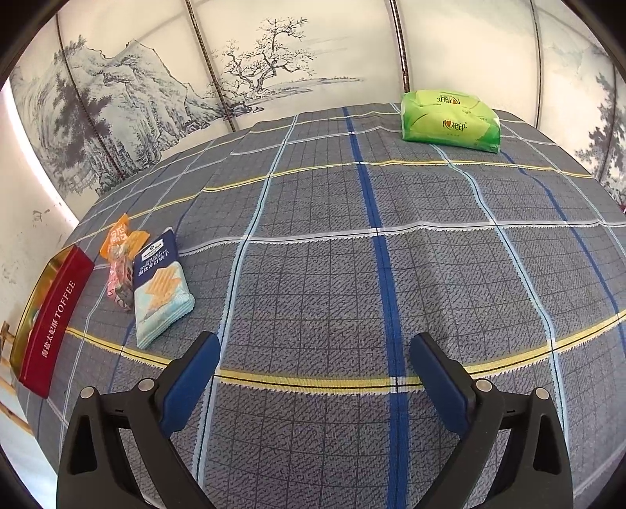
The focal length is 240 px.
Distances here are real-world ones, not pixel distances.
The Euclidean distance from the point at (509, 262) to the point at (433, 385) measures 115 millimeters.
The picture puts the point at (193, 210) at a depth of 261 millimeters.
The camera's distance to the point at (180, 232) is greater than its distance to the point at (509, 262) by 108 millimeters.
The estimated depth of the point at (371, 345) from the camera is 121 millimeters.
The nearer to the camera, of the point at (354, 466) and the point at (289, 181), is the point at (354, 466).
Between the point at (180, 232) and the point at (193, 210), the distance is 38 millimeters.
